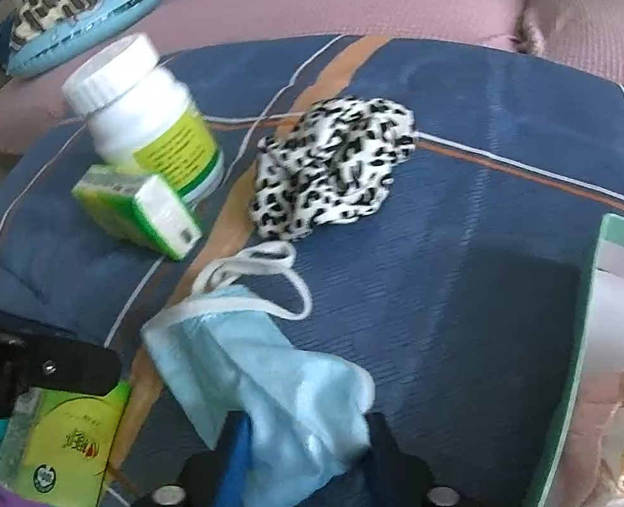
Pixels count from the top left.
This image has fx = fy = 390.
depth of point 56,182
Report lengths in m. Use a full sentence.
In this image, the depth of point 56,182 is roughly 0.27 m.
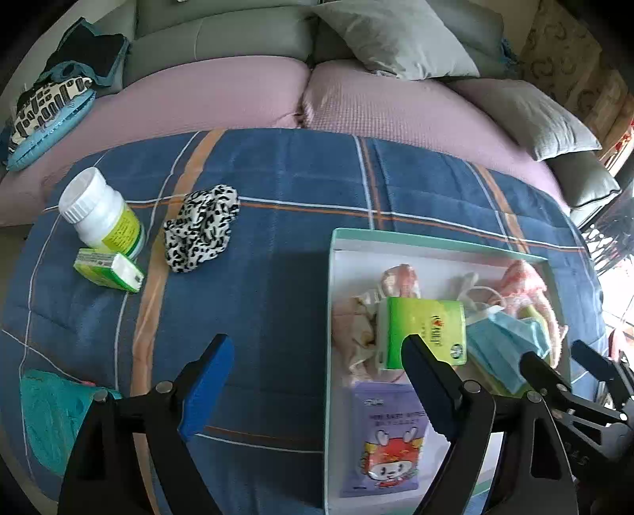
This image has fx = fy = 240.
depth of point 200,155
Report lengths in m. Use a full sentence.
In this image, the depth of point 200,155 is roughly 0.26 m.
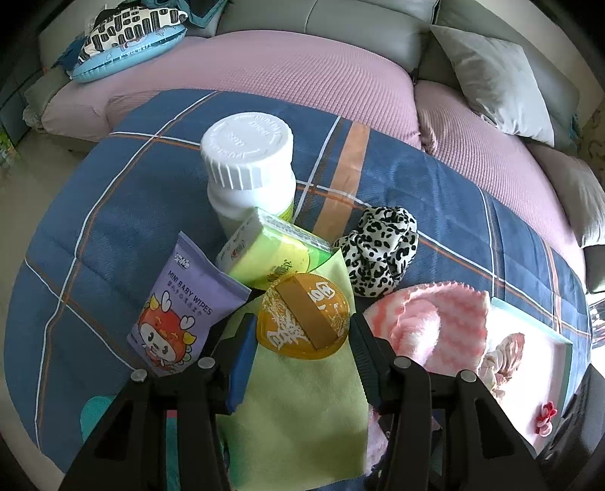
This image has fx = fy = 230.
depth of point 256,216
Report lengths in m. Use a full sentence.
In this image, the depth of point 256,216 is roughly 0.12 m.
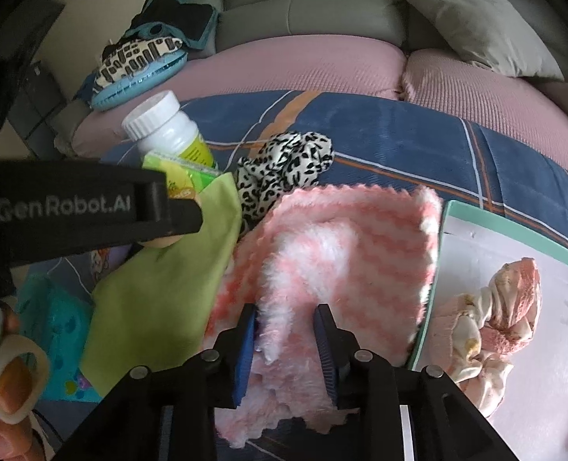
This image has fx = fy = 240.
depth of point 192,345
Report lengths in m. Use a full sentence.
In this image, the depth of point 192,345 is roughly 0.09 m.
